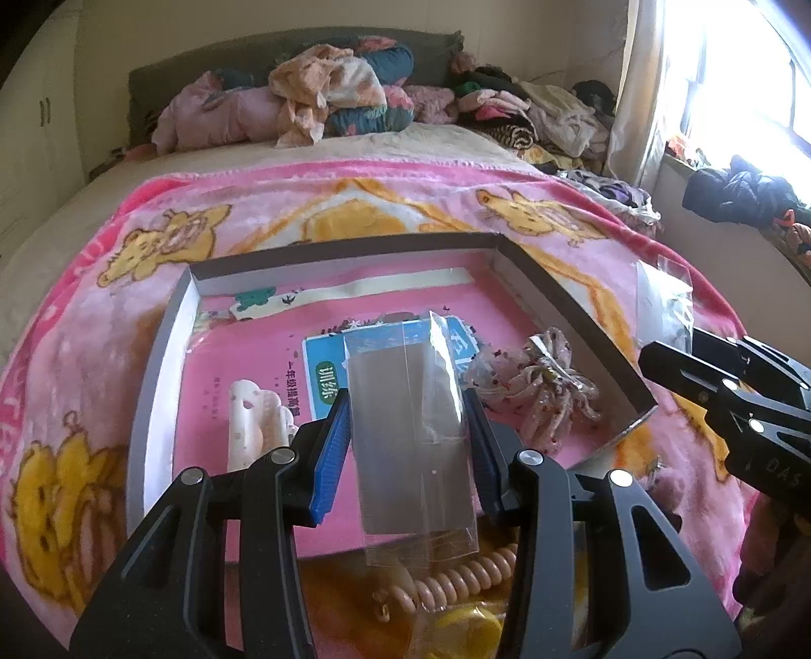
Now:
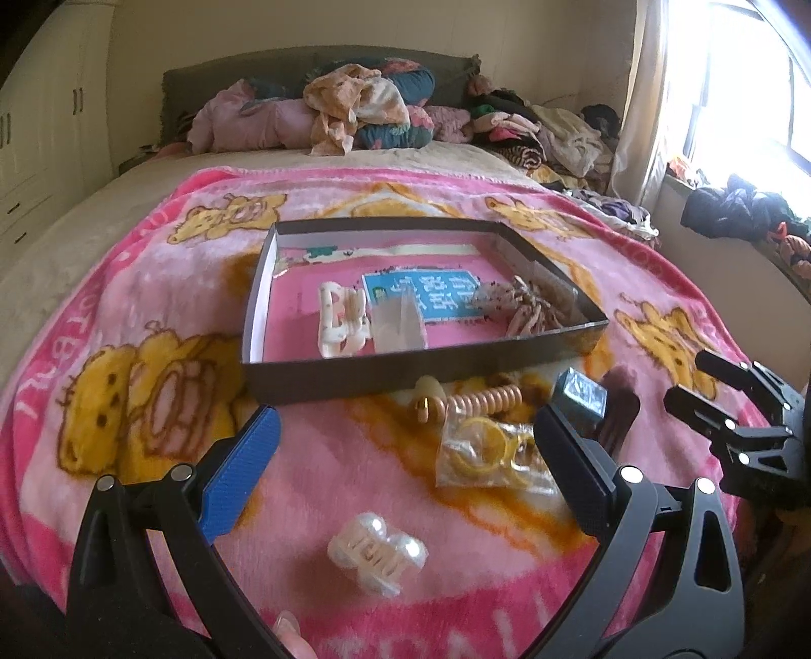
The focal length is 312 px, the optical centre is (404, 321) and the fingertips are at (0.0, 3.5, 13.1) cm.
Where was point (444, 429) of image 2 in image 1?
[415, 627]
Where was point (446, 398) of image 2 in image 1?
[416, 589]
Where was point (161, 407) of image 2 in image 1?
[85, 551]
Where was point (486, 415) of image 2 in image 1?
[475, 598]
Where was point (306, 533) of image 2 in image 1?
out of view
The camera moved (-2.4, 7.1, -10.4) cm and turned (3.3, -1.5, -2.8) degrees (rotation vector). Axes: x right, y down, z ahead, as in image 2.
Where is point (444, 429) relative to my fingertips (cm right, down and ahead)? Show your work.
In image 1: (415, 627)
Lens distortion: too large to triangulate
Depth by eye ≈ 17.6 cm
Right of the camera ≈ 2.4 cm
Down from the camera ≈ 6.4 cm
From the fingertips = (right, down, depth) - fingertips = (2.4, 6.4, 17.6) - (0.0, 3.5, 13.1) = (2.4, 2.9, 4.5) cm
If I closed now, would that point be between the fingertips? no
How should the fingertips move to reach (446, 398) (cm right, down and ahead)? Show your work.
In image 1: (416, 589)
Lens distortion: too large to triangulate
Depth by eye ≈ 19.1 cm
Right of the camera ≈ 2.7 cm
Down from the camera ≈ 4.8 cm
From the fingertips = (right, down, depth) - fingertips = (2.7, 4.8, 19.1) - (0.0, 3.5, 13.1) = (2.7, 1.3, 6.0) cm
If I closed now, would that point be between the fingertips? no
